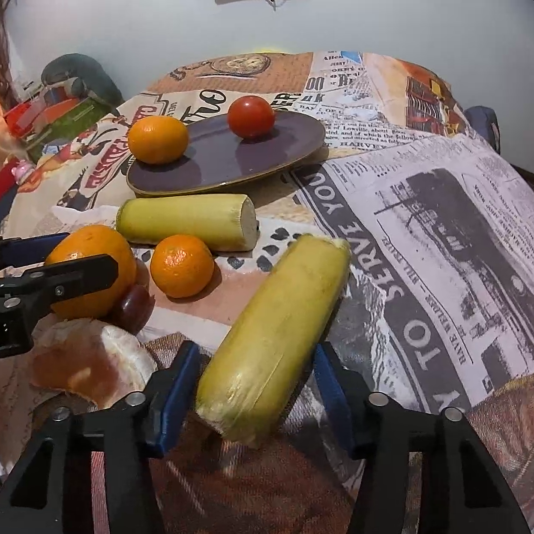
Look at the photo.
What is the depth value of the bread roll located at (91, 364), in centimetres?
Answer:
11.3 centimetres.
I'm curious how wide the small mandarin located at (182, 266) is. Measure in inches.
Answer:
1.4 inches.
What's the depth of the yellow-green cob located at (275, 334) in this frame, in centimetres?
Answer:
10.4 centimetres.
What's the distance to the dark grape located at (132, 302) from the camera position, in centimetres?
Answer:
14.1 centimetres.
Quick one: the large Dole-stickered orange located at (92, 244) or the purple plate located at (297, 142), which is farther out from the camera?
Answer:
The purple plate.
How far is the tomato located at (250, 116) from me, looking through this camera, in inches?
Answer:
8.7 inches.
